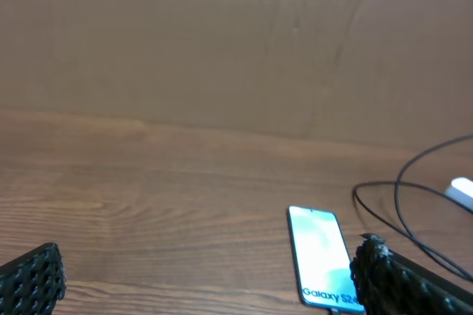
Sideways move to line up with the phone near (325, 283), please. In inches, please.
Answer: 6.1 inches right.
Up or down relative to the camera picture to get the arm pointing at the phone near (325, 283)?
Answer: Down.
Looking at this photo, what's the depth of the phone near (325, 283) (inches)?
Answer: 13.7 inches.
